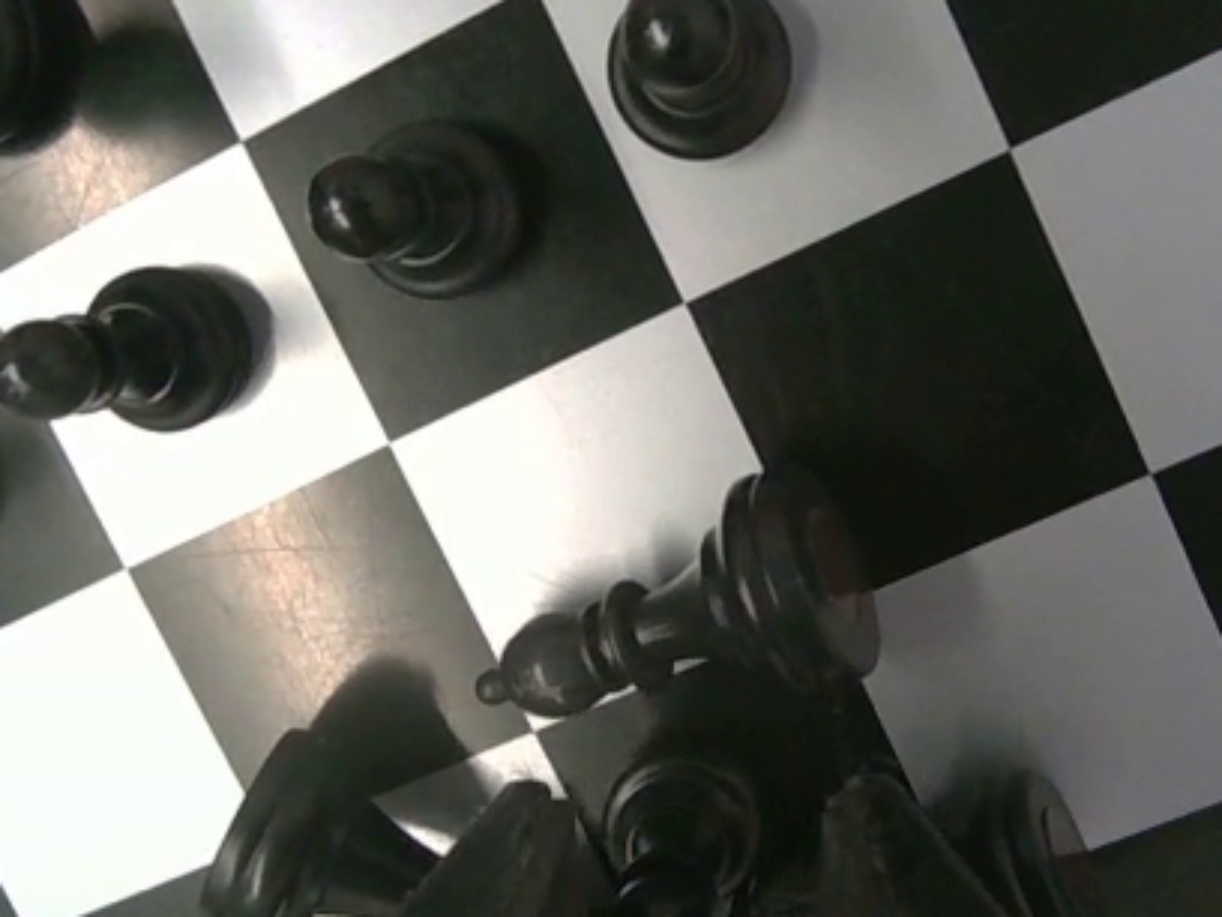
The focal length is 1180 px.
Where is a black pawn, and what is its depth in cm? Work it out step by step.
Pixel: (160, 355)
Endpoints: (124, 277), (124, 418)
Size in pixels = 418 − 277 = 141 px
True size ≈ 1.3 cm
Distance from the camera = focal length × true size / size in pixels = 1180 × 1.3 / 141 = 10.9 cm
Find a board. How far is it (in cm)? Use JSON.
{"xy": [1184, 295], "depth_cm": 10.2}
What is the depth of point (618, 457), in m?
0.110
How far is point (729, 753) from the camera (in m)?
0.112
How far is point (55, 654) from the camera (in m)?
0.121
